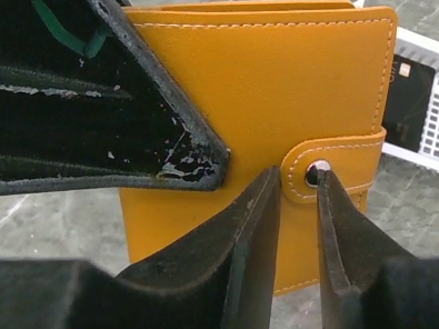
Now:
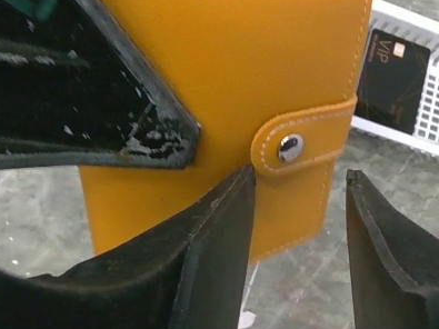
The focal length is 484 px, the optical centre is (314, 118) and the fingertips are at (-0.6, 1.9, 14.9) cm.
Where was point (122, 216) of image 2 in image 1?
[158, 230]
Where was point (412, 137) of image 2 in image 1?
[418, 154]
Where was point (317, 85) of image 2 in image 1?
[343, 114]
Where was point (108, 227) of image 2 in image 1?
[145, 239]
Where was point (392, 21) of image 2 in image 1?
[399, 43]
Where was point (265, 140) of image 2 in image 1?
[292, 164]
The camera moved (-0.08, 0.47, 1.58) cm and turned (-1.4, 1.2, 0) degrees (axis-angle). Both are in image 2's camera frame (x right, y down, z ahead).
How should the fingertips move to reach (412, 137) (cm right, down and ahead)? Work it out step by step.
Same point in image 1: (418, 154)
Lens distortion: small
With the camera's turn undone = (418, 154) rotated by (1.4, -1.2, 0) degrees = (407, 142)
Shift in x = 407 - 412 = -5 px, too small to triangulate
Estimated depth: about 35.7 cm
Right of the camera = (x - centre x) * depth / focal length = (412 - 314) * 35.7 / 484 = 7.2 cm
Down from the camera = (y - centre y) * depth / focal length = (137 - 118) * 35.7 / 484 = 1.4 cm
From the fingertips = (right, down, depth) - fingertips = (7.2, 1.4, 35.7) - (-0.6, 1.9, 14.9) = (7.8, -0.5, 20.8) cm
Between the fingers? no
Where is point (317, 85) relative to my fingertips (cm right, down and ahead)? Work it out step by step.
Same point in image 1: (343, 114)
Lens distortion: small
With the camera's turn undone = (343, 114) rotated by (1.4, -1.2, 0) degrees = (333, 102)
Shift in y = 102 - 85 = 17 px
Pixels from centre = 102 - 118 = -16 px
Depth = (focal length * move down - pixels from centre * move ahead) / shift = (484 * 0.47 - (-16) * 1.58) / 17 = (227.48 - (-25.28)) / 17 = 252.76 / 17 = 14.9 cm
Right of the camera = (x - centre x) * depth / focal length = (317 - 314) * 14.9 / 484 = 0.1 cm
Down from the camera = (y - centre y) * depth / focal length = (85 - 118) * 14.9 / 484 = -1.0 cm
From the fingertips = (right, down, depth) - fingertips = (0.1, -1.0, 14.9) - (-0.6, 1.9, 14.9) = (0.7, -2.9, 0.0) cm
Between the fingers? no
